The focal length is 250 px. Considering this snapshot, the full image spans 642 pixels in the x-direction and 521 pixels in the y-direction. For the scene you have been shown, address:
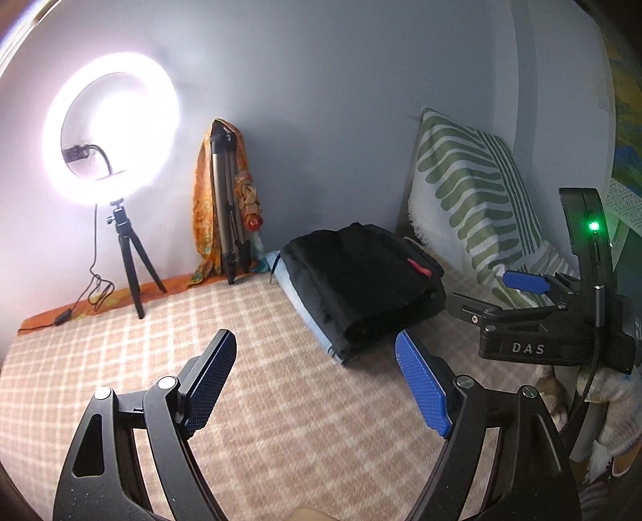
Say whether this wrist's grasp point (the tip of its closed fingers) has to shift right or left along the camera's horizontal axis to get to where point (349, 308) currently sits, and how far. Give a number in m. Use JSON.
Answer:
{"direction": "right", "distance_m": 0.038}

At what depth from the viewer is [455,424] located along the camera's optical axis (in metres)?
0.054

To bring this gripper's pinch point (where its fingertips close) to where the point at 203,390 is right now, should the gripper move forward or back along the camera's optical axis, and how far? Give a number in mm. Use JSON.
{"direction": "back", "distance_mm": 57}

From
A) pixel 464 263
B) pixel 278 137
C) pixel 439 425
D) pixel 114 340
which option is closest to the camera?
pixel 439 425

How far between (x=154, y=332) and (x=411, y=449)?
1.337ft

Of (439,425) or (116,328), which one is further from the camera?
(116,328)

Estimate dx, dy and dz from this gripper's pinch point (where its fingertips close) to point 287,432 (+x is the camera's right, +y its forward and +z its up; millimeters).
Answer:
(-33, 103, -153)

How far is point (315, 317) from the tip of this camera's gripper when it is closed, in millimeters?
214

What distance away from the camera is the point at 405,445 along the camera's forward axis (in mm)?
215

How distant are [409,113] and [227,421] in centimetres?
73.9

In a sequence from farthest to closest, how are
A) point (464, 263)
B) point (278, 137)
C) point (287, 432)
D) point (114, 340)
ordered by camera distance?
point (464, 263)
point (278, 137)
point (114, 340)
point (287, 432)

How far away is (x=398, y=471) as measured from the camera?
18.7 centimetres

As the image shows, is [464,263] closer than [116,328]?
No

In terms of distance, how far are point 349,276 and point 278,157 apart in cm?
28.2

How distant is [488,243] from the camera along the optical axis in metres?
0.482

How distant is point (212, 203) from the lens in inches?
15.76

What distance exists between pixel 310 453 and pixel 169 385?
0.221 metres

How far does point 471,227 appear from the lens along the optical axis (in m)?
0.519

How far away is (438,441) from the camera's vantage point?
213mm

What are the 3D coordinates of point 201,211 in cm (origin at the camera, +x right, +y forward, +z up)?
(-21.1, 41.4, 10.1)

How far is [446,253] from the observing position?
59.0 centimetres

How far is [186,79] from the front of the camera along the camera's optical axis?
0.276 meters

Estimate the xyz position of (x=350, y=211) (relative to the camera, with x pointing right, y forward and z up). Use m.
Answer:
(0.085, 0.605, 0.138)

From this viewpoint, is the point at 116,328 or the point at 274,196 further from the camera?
the point at 274,196

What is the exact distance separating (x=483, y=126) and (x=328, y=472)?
42.20 inches

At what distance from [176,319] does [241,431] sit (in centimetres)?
23.0

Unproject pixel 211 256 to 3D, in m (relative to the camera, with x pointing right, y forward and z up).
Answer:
(-0.208, 0.460, 0.019)
